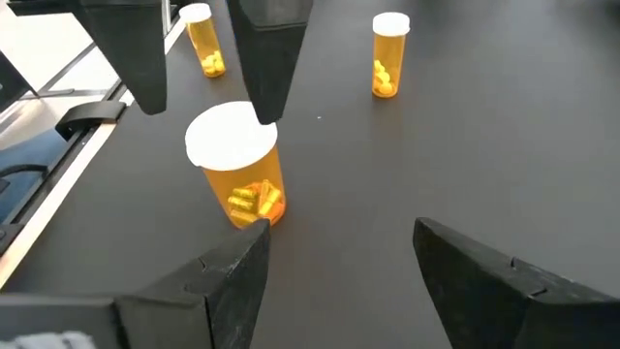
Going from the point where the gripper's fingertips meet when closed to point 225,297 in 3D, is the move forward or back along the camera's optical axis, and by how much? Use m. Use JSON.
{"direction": "back", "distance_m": 0.045}

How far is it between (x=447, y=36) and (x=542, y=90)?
115 millimetres

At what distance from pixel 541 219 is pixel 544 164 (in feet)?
0.16

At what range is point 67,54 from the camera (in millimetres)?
2291

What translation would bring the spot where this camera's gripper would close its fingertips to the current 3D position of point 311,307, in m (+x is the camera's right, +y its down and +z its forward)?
(-0.010, 0.050, 0.052)

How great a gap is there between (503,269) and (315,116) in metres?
0.21

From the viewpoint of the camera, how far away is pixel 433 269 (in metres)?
0.09

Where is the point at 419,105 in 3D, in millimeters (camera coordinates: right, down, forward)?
(91, -59, 260)

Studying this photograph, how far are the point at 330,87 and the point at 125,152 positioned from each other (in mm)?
181

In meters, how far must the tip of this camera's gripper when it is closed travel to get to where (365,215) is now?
0.09

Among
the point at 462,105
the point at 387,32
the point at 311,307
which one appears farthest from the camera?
the point at 462,105

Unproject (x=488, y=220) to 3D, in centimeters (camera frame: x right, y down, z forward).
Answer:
(10.6, 2.7, 18.6)

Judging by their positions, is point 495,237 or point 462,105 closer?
point 495,237

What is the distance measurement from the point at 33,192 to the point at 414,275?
0.27m

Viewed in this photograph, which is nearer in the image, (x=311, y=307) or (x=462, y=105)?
(x=311, y=307)

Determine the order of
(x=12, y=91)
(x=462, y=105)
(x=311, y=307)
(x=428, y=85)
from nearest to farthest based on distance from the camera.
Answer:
(x=311, y=307) → (x=462, y=105) → (x=428, y=85) → (x=12, y=91)

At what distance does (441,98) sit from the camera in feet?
0.86

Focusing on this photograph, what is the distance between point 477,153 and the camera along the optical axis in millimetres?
221

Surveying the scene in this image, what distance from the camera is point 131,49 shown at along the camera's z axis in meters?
0.15

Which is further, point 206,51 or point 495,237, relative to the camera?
point 206,51

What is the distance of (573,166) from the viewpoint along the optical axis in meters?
0.21

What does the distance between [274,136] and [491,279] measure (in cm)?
11.4

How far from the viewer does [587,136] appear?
0.22m

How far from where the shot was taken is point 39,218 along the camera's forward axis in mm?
214

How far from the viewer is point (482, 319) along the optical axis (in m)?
0.07

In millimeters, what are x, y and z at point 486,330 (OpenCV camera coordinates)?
(39, 34, 69)

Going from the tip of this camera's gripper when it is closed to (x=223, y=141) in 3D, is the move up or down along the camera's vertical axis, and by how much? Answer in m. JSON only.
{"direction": "up", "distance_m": 0.036}
